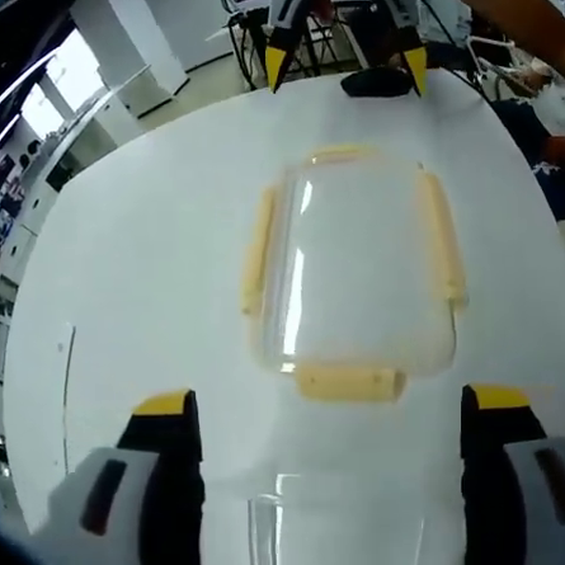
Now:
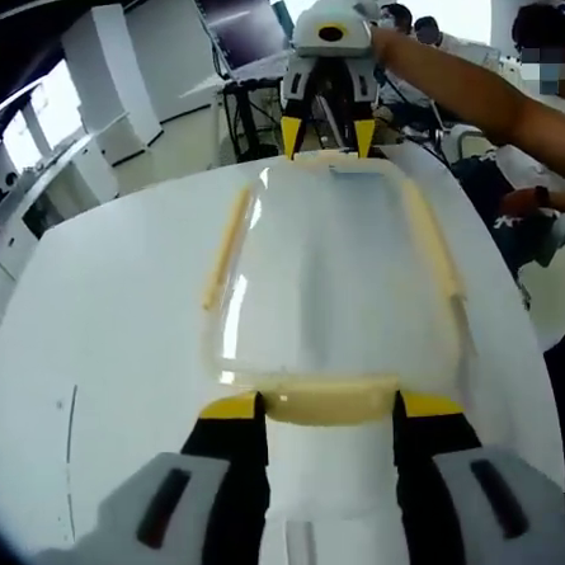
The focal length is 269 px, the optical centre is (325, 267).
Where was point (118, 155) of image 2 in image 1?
[143, 107]
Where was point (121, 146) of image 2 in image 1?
[145, 98]
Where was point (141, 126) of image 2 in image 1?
[165, 76]
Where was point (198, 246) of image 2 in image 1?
[197, 174]
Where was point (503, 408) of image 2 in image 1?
[528, 381]
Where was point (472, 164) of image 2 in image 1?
[511, 106]
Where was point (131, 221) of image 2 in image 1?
[139, 159]
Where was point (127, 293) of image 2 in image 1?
[126, 229]
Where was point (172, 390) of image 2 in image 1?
[154, 325]
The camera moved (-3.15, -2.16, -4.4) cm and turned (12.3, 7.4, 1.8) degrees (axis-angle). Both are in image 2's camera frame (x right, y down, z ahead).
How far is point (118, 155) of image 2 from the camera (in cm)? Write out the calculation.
In image 1: (143, 107)
Lens distortion: too large to triangulate
Depth ≈ 280.2 cm
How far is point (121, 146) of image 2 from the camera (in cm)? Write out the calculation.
In image 1: (145, 98)
Lens distortion: too large to triangulate
Depth ≈ 271.1 cm
